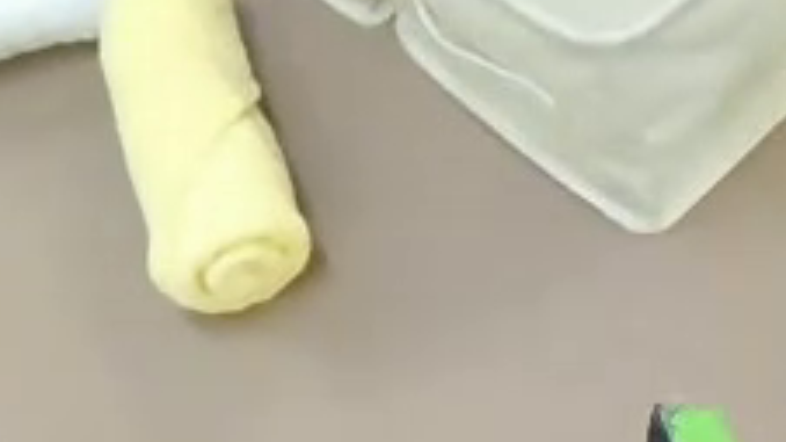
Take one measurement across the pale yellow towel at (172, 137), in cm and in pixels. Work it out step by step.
Physical size ≈ 7.6 cm
Endpoints: (126, 152), (258, 110)
Size in pixels = √((258 - 126)² + (152 - 110)²) = 139 px
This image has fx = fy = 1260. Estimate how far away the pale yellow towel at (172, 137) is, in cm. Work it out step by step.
Distance from the camera = focal length × physical size / size in pixels = 1260 × 7.6 / 139 = 68.9 cm
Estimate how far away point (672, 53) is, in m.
0.53
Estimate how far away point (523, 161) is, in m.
0.67
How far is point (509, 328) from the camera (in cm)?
61.7
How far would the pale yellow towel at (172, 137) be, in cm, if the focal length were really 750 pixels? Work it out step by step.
Distance from the camera = focal length × physical size / size in pixels = 750 × 7.6 / 139 = 41.0 cm
